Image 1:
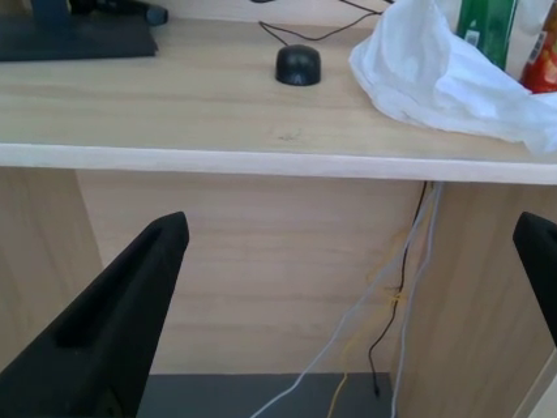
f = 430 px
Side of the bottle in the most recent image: right.
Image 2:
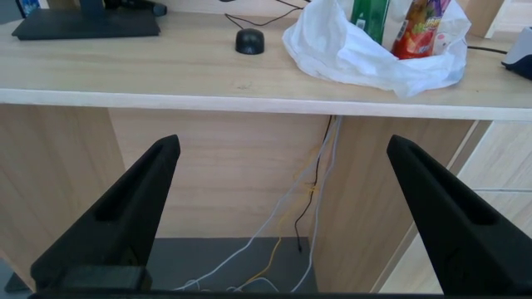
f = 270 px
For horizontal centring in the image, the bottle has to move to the left.
